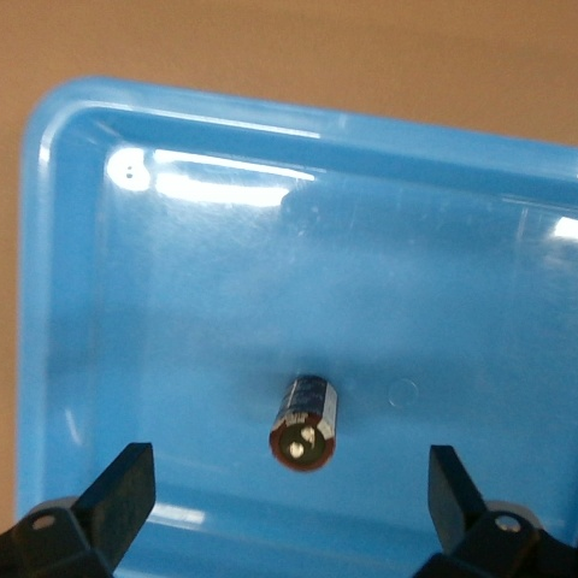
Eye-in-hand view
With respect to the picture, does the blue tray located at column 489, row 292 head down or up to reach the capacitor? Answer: down
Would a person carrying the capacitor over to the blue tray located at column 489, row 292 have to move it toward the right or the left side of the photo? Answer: right
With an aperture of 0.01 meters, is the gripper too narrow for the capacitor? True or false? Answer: true
